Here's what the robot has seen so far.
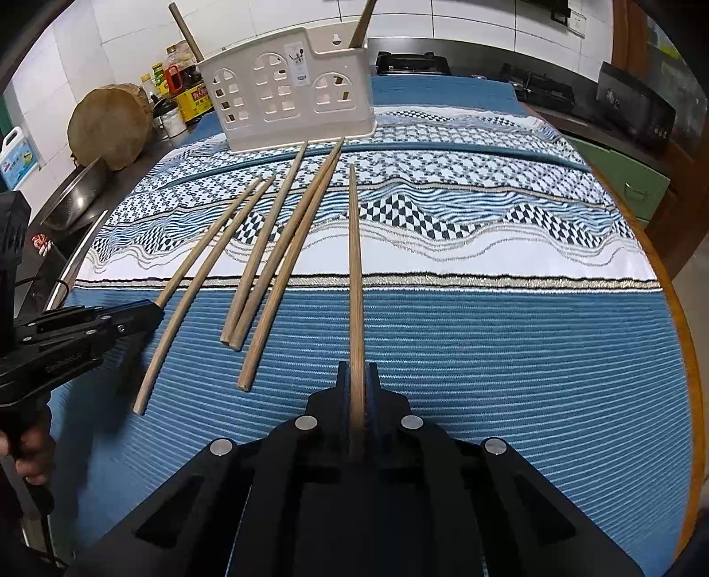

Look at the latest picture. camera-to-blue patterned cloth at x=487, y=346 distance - 13.1 cm.
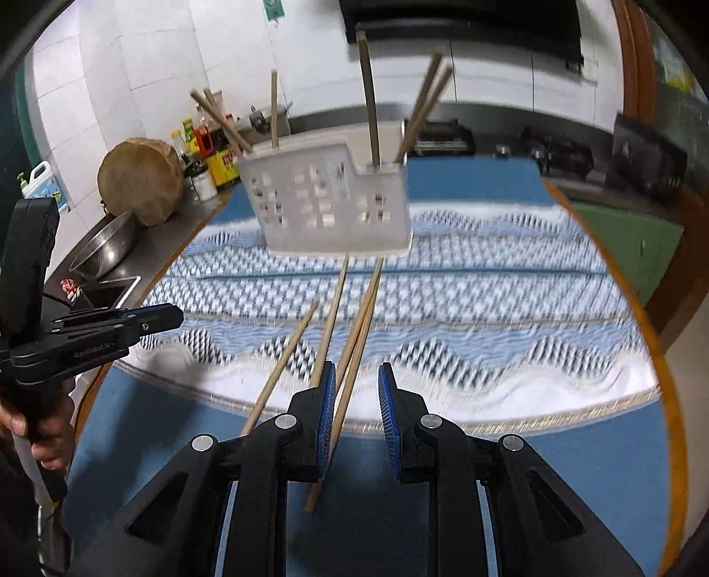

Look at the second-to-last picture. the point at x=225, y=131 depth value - 27.4 cm.
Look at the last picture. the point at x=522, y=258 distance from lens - 27.5 cm.
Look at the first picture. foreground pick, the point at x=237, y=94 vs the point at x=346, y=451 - The point at x=346, y=451.
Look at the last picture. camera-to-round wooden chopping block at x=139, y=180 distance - 55.3 cm.
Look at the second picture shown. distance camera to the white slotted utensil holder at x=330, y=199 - 27.6 cm.
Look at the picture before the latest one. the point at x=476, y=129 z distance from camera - 26.2 cm.
